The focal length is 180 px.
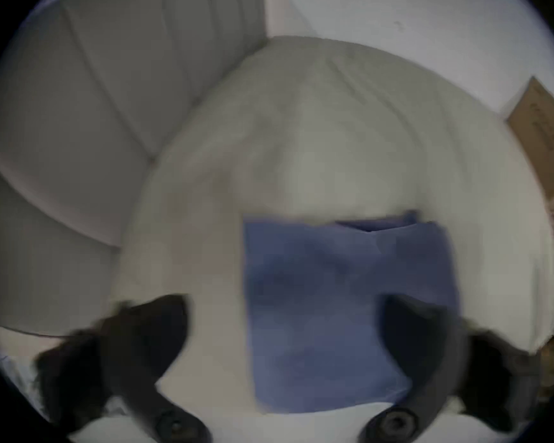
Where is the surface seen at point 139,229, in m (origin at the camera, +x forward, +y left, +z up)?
(0.238, 0.221, -0.016)

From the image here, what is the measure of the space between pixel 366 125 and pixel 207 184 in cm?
26.2

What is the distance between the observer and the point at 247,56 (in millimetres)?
401

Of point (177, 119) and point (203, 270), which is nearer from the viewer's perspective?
point (203, 270)

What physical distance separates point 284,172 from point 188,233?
0.486 ft

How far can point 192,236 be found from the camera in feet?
0.72

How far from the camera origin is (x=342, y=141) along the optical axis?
0.755 ft

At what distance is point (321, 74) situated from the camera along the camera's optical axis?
31.7cm

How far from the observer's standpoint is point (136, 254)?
0.22 meters

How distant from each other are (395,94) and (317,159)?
0.932ft

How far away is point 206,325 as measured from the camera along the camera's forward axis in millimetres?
179

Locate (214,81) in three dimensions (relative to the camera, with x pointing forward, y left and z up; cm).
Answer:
(33.9, 15.7, 34.0)

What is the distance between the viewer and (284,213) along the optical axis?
0.21 m

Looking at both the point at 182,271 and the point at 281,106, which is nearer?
the point at 182,271

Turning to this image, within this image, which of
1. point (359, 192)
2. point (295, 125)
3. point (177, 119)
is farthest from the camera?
point (177, 119)

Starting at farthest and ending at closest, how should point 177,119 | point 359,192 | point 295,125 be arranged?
point 177,119 > point 295,125 > point 359,192

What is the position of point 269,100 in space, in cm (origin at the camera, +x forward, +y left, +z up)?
(28.9, 1.5, 22.5)

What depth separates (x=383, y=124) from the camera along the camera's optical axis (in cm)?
23.6

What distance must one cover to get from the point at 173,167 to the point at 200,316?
23.5cm

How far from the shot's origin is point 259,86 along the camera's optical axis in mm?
317

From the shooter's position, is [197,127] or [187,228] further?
[197,127]

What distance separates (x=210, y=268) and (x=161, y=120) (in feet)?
0.95

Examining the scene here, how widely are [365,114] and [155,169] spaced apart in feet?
1.26
